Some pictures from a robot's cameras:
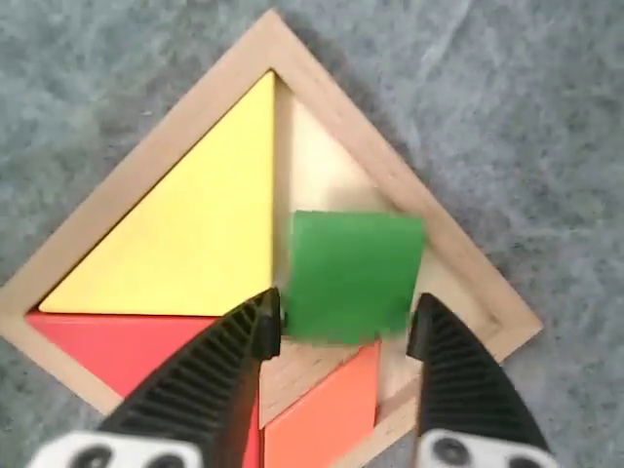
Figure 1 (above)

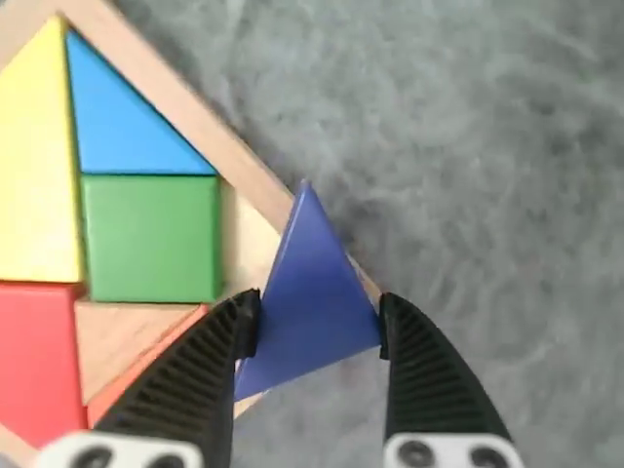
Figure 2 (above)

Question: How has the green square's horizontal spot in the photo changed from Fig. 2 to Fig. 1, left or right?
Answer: right

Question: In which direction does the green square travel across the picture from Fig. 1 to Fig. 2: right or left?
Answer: left

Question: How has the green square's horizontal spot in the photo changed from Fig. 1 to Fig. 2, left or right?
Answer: left

